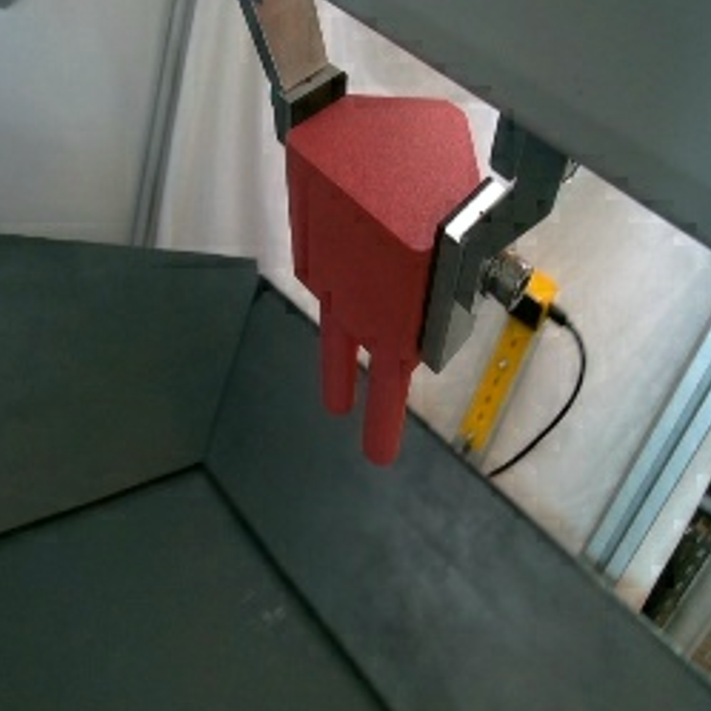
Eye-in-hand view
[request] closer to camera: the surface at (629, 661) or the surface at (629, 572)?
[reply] The surface at (629, 661)
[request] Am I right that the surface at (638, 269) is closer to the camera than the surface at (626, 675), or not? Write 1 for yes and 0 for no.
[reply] 0
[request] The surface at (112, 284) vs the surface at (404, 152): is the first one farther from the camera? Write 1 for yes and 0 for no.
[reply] 1
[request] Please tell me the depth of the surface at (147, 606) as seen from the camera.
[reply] Approximately 399 millimetres
